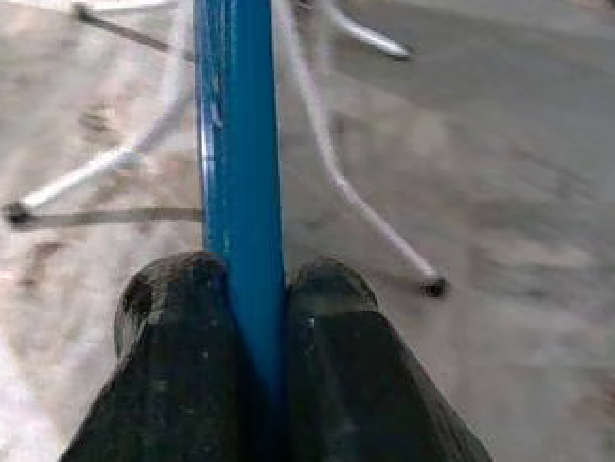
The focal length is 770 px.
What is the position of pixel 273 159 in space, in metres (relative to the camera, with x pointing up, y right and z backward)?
(0.009, -0.004, -0.094)

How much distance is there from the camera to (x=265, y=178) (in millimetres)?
92

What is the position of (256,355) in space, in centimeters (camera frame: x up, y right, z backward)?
(-1.3, -0.5, -7.7)

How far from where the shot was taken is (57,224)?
105.5 centimetres

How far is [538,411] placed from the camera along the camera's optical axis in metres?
0.993

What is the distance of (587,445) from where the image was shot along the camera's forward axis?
0.972m

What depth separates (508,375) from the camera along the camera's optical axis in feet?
3.354

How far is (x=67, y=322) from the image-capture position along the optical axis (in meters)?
0.954

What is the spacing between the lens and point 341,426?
0.206 feet

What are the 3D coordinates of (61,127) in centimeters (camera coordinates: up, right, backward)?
(16.1, -38.6, -118.3)

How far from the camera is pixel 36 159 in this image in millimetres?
1127

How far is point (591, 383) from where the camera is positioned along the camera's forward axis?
1.041m
